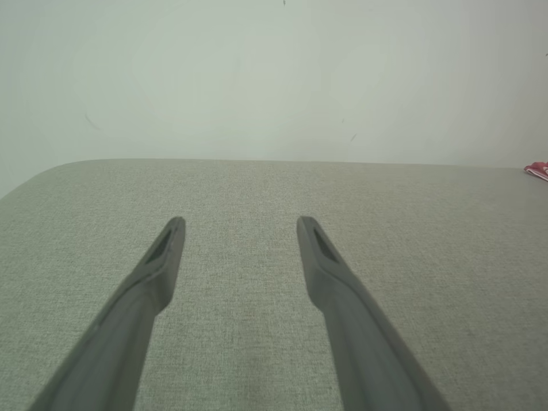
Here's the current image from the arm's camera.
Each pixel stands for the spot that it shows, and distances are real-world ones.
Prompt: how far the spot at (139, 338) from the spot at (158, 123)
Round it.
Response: 24 inches

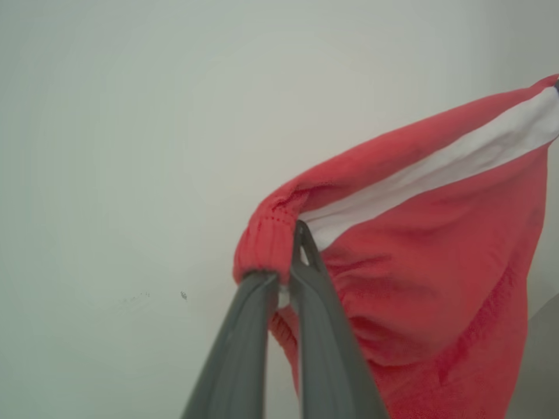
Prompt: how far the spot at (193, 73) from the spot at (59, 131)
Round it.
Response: 5 inches

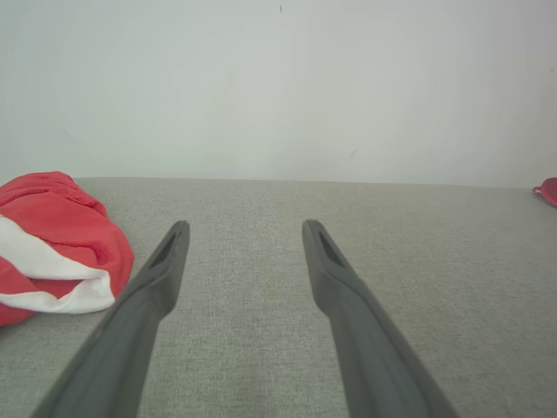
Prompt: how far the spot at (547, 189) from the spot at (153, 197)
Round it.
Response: 24 inches

